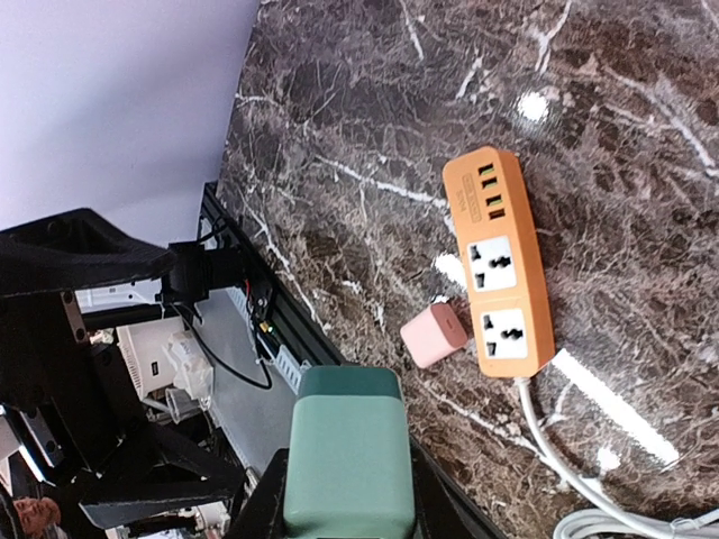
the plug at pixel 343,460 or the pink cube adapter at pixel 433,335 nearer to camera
plug
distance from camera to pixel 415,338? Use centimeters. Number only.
31.4
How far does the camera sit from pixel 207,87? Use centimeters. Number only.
57.6
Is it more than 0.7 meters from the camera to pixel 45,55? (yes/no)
No.
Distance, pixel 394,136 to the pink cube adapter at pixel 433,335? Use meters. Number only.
0.180
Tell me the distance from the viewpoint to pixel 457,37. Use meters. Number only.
0.269
